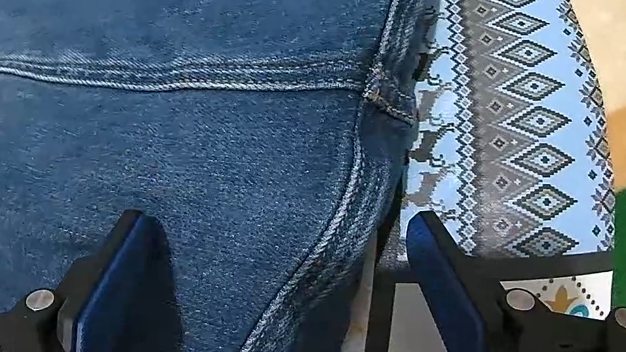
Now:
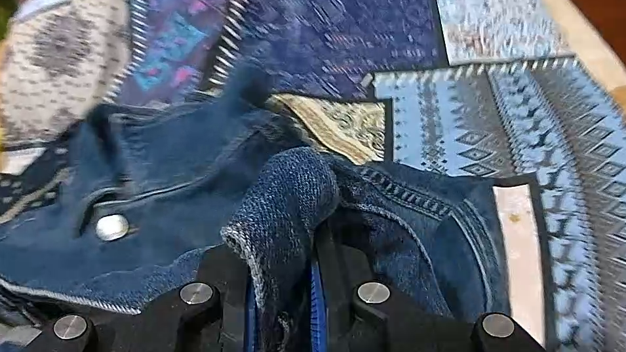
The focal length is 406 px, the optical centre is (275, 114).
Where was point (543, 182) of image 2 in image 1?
out of view
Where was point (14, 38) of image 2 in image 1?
out of view
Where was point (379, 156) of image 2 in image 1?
out of view
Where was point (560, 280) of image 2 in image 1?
out of view
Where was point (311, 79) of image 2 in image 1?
out of view
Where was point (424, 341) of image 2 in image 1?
on the gripper
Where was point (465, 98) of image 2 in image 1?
out of view
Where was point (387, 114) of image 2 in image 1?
out of view
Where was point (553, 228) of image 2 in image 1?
out of view
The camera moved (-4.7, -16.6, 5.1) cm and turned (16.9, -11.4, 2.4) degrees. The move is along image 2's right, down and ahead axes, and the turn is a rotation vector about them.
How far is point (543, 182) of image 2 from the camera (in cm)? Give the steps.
Match in image 1: out of view, so can't triangulate
Depth by eye ~ 20.1 cm
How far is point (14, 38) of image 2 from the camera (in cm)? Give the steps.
Match in image 1: out of view, so can't triangulate
Depth by eye ~ 51.7 cm
